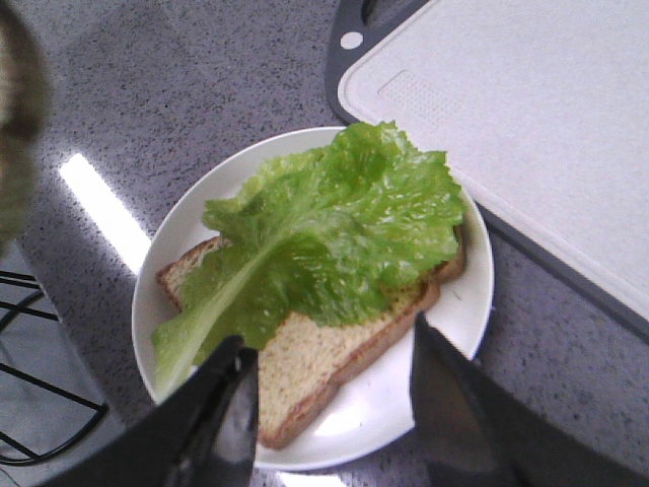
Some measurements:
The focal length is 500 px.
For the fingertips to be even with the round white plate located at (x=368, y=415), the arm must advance 8.2 centimeters.
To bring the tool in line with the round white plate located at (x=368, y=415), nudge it right.
